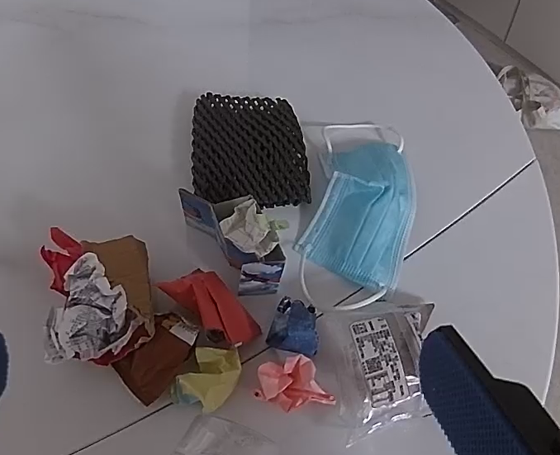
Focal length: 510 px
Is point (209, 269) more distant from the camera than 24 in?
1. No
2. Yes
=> 1.
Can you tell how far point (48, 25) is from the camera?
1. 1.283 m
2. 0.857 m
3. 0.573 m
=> 3.
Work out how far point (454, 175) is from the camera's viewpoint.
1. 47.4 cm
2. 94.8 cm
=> 1.
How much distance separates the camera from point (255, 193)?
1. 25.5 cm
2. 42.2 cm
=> 2.
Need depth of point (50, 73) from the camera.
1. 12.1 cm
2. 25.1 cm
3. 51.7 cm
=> 3.
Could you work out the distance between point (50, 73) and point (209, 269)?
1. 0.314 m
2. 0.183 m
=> 1.
